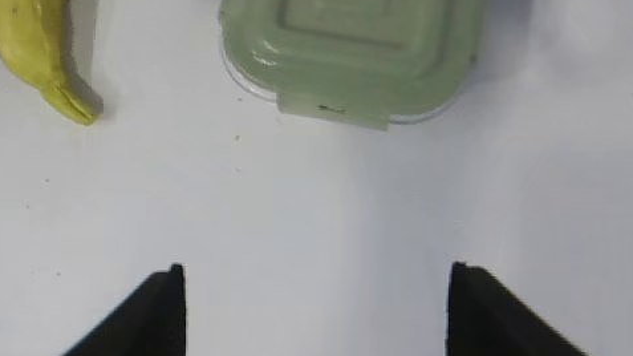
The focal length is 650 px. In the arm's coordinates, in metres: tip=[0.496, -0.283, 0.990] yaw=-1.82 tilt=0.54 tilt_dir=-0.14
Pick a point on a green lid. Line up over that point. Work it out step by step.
Green lid: at (352, 7)
Where the gripper would land: (330, 272)
Error right in the picture ≈ 0.010 m
Error up in the picture ≈ 0.106 m
Picture right, in the arm's axes = (cos(yaw), sin(yaw)) = (cos(-1.82), sin(-1.82)) = (-0.247, -0.969)
Picture up, in the arm's axes = (-sin(yaw), cos(yaw)) = (0.969, -0.247)
Move = error right * picture right + error up * picture up = 0.010 * (-0.247, -0.969) + 0.106 * (0.969, -0.247) = (0.100, -0.036) m
Goal = tip + move = (0.496, -0.283) + (0.100, -0.036) = (0.596, -0.319) m
Distance to move = sqrt(0.100^2 + (-0.036)^2) = 0.106 m
Lined up already (within 0.02 m)? 0.106 >= 0.02, so no
